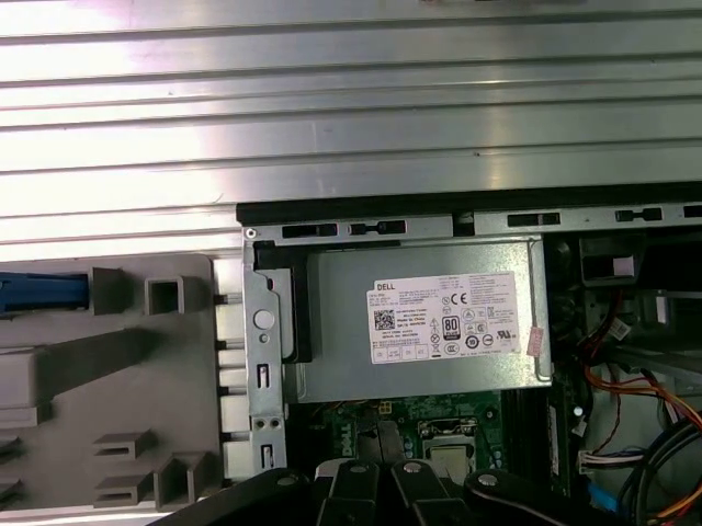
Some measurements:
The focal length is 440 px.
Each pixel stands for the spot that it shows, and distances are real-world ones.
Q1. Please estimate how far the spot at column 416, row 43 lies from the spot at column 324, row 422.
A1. 34.1 cm

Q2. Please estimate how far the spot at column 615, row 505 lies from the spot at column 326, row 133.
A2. 37.3 cm

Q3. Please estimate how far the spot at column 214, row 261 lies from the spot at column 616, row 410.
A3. 36.0 cm

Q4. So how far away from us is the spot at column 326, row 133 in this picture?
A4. 38.4 cm

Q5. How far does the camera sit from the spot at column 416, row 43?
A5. 38.9 cm

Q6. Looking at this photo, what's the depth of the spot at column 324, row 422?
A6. 35.3 cm

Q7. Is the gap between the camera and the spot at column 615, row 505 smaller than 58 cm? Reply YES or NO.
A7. YES

